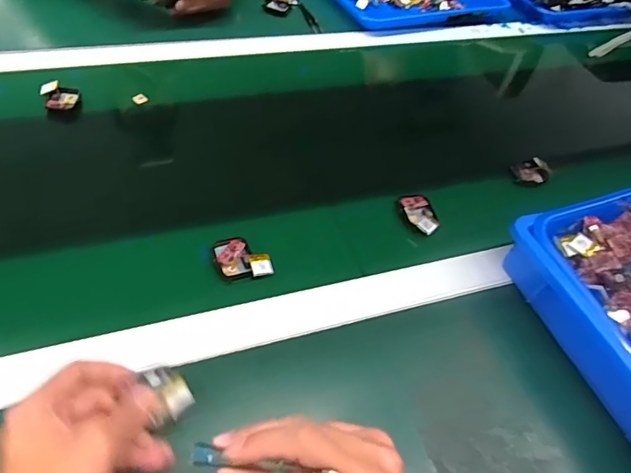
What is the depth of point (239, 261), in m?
0.47
